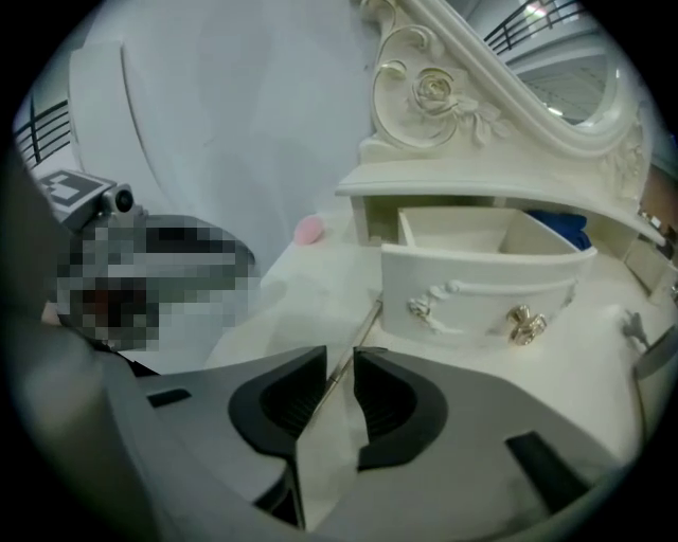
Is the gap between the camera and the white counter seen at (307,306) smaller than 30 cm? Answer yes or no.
yes
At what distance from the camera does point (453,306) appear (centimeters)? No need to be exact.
roughly 8 cm
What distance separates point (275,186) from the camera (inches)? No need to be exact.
roughly 13 in
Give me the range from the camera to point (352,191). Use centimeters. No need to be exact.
roughly 14 cm
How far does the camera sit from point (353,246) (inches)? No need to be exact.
roughly 9 in
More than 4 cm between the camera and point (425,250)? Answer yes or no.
yes
